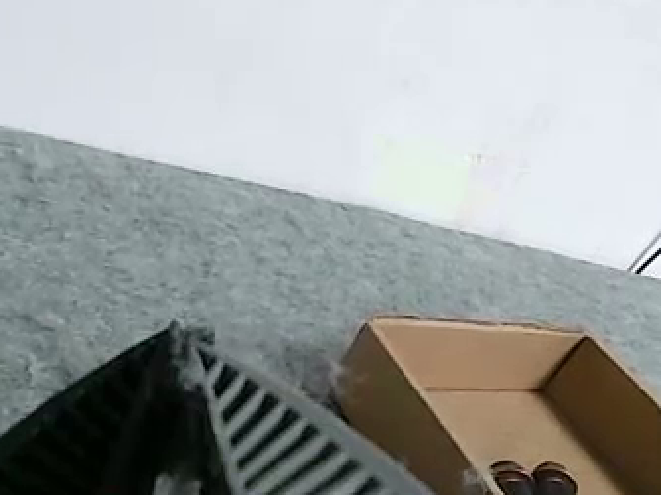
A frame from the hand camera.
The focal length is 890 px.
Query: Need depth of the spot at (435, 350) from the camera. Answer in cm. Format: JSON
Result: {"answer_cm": 41.5}
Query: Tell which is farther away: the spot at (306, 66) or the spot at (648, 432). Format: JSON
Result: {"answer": "spot at (306, 66)"}
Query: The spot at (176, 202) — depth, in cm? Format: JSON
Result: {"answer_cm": 47.5}
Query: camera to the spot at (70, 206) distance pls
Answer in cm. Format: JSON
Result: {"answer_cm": 42.0}
